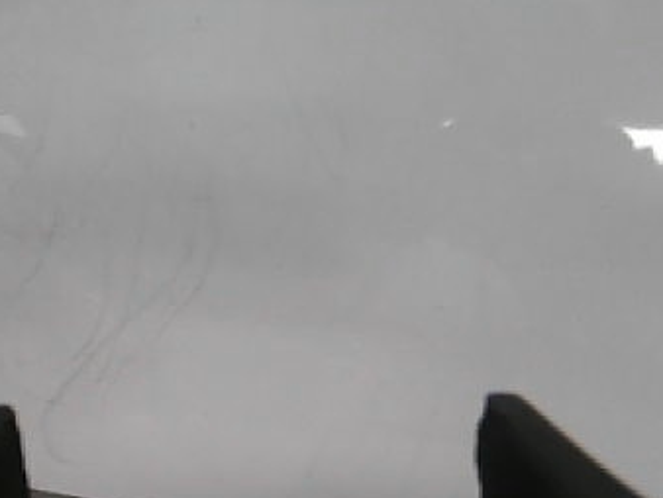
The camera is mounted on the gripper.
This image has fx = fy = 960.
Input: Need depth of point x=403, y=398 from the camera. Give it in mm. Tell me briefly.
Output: The camera sees point x=403, y=398 at a depth of 244 mm.
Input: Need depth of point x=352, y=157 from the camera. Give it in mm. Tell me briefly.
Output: The camera sees point x=352, y=157 at a depth of 234 mm.
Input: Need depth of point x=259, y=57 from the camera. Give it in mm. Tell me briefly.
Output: The camera sees point x=259, y=57 at a depth of 233 mm.
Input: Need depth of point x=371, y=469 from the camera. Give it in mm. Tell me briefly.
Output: The camera sees point x=371, y=469 at a depth of 250 mm.
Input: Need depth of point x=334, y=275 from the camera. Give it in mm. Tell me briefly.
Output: The camera sees point x=334, y=275 at a depth of 241 mm.
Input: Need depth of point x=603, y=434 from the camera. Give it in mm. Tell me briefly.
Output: The camera sees point x=603, y=434 at a depth of 236 mm.
